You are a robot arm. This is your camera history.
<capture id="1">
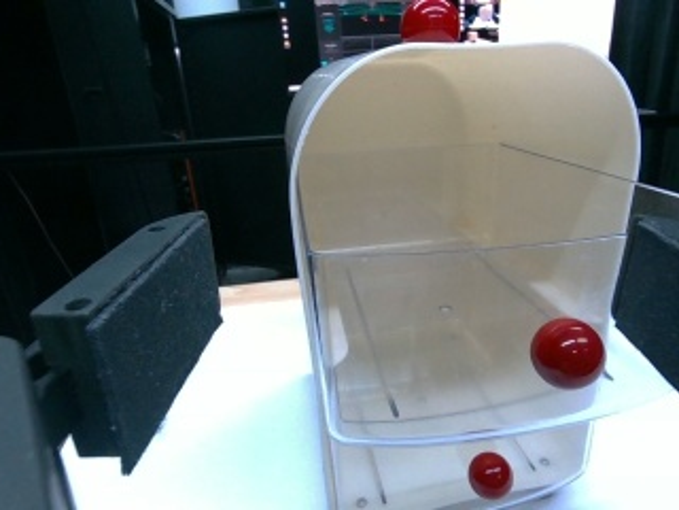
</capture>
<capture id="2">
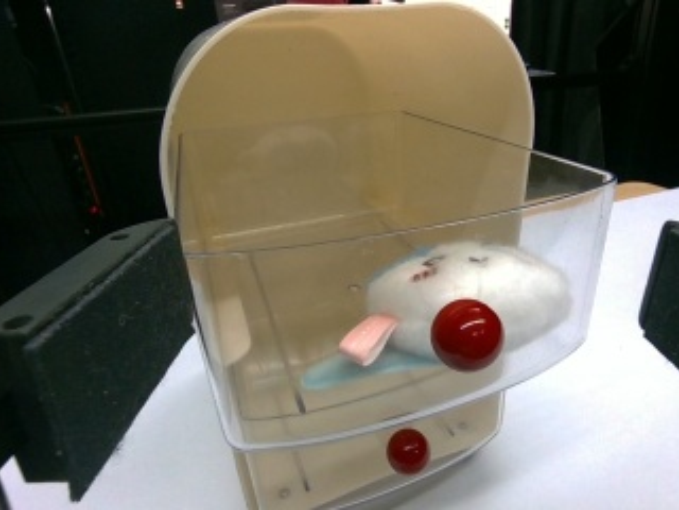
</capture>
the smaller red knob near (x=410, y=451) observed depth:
17.6 centimetres.
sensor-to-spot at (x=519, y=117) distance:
17.0 centimetres.
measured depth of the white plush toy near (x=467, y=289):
11.0 centimetres.
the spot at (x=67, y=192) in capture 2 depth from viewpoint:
141.3 centimetres.
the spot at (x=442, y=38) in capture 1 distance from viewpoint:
19.2 centimetres.
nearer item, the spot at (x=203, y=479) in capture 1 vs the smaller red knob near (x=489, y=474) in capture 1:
The smaller red knob near (x=489, y=474) in capture 1.
